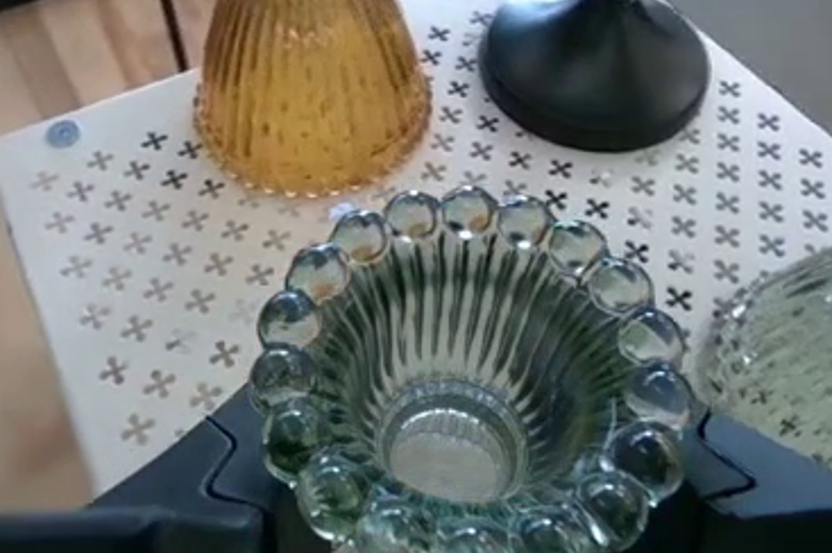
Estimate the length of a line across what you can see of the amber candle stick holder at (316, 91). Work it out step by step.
Actual size ≈ 4.8 cm
Edge pixels: (214, 13), (400, 13)
Size in pixels = 400 - 214 = 186 px
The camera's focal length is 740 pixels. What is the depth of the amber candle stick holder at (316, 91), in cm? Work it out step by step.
Distance = focal length · actual size / size in pixels = 740 · 4.8 / 186 = 19.1 cm
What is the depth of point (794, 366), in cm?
15.2
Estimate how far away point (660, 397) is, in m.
0.067
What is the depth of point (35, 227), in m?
0.197
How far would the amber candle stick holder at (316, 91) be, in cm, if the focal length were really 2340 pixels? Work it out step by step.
Distance = focal length · actual size / size in pixels = 2340 · 4.8 / 186 = 60.4 cm
